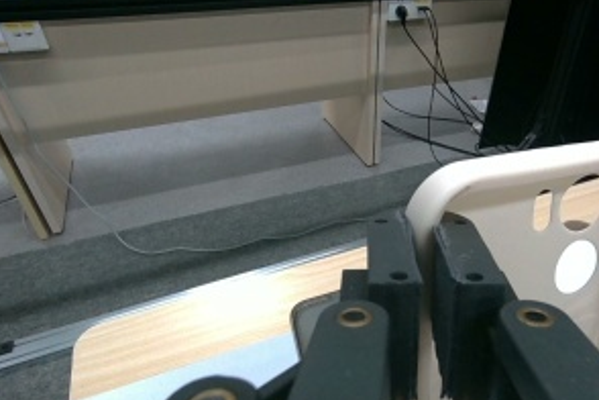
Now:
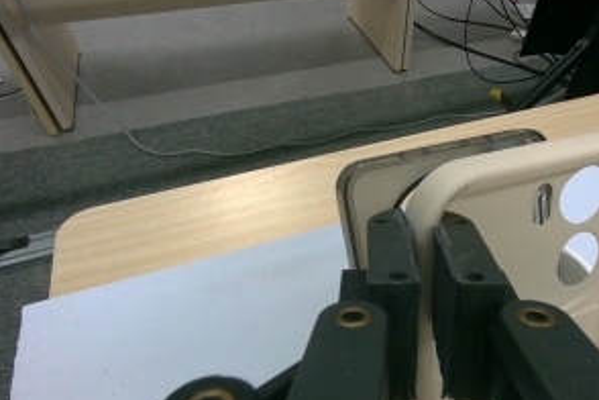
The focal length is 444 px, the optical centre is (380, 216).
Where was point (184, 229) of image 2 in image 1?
[180, 337]
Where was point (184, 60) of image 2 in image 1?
[171, 163]
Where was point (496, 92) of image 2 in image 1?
hidden
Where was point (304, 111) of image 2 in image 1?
[284, 206]
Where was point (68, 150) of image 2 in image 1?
[57, 253]
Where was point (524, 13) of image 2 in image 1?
[479, 108]
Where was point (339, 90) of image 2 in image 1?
[316, 185]
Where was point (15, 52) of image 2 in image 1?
[16, 167]
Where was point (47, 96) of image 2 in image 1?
[41, 204]
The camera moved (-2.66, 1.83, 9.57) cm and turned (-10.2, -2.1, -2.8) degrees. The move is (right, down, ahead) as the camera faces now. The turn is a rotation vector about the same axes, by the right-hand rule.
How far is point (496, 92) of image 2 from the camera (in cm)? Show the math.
Match in image 1: hidden, so can't triangulate
Depth ~ 166.7 cm
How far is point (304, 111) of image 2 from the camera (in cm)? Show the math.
Match in image 1: (284, 206)
Lens distortion: small
With the camera's turn undone = (284, 206) rotated by (10.2, 2.1, 2.8) degrees = (302, 122)
Shift in y = 122 - 111 = 11 px
Pixels from centre = 122 - 216 = -94 px
Depth = (focal length * move down - pixels from centre * move ahead) / shift = (444 * 1.83 - (-94) * 9.57) / 11 = (812.52 - (-899.58)) / 11 = 1712.1 / 11 = 155.6 cm
